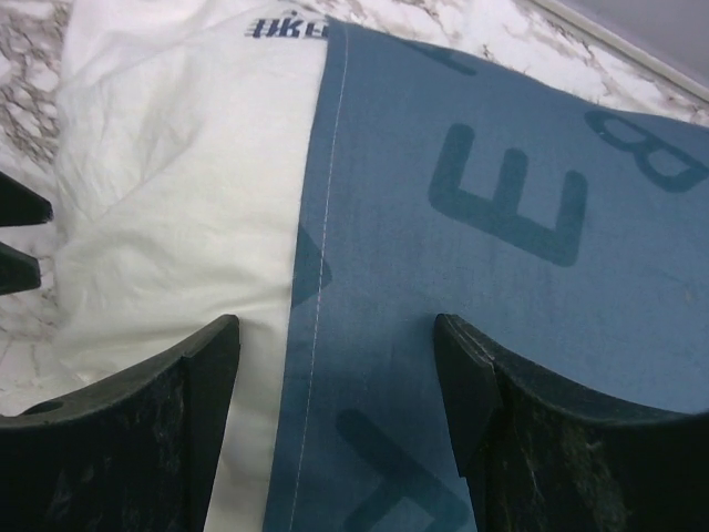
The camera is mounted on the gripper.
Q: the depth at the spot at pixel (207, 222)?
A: 6.2 in.
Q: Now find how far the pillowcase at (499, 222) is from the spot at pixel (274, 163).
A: 3.3 in.
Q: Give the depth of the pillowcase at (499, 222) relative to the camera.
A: 6.2 in.
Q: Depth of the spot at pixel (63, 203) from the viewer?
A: 7.7 in.
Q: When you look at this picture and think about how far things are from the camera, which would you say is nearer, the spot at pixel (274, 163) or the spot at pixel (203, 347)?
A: The spot at pixel (203, 347).
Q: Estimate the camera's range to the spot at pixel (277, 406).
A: 5.9 in.
